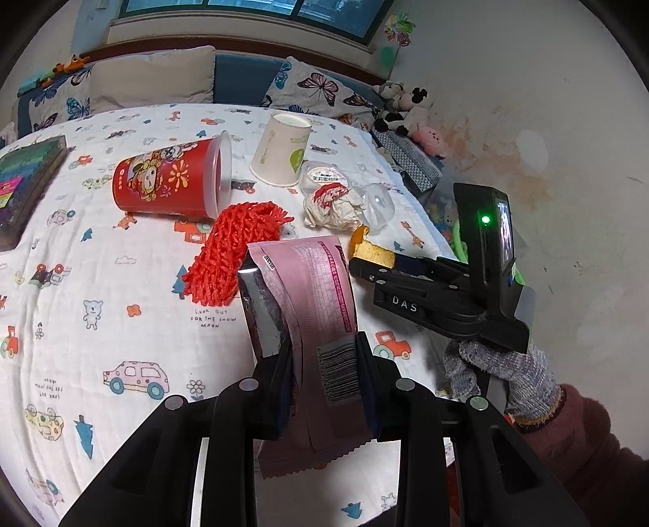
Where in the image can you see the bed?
[101,283]

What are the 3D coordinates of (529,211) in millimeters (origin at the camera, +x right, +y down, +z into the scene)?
(884, -281, 779)

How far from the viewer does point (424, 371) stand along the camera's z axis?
222 mm

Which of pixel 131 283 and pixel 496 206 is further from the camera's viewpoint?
pixel 131 283

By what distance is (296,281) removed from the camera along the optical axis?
4.82 inches

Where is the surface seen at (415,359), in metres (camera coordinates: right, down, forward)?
(0.091, 0.083, 0.227)

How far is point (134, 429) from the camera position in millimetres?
108

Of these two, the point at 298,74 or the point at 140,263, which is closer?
the point at 140,263

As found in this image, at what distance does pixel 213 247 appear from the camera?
18.3 cm

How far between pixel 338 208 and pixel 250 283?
15.2cm

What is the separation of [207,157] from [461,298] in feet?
0.730

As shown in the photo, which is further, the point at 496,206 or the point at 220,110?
the point at 220,110

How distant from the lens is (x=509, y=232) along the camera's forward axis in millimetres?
149

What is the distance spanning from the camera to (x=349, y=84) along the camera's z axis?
3.531ft

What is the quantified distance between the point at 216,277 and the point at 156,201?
0.309 feet

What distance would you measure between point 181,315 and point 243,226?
8.7cm

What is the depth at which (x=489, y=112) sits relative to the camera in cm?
82.7

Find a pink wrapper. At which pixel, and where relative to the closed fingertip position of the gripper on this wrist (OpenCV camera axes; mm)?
[312, 299], offset (-5, -23, -9)

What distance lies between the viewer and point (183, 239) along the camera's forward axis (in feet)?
0.687
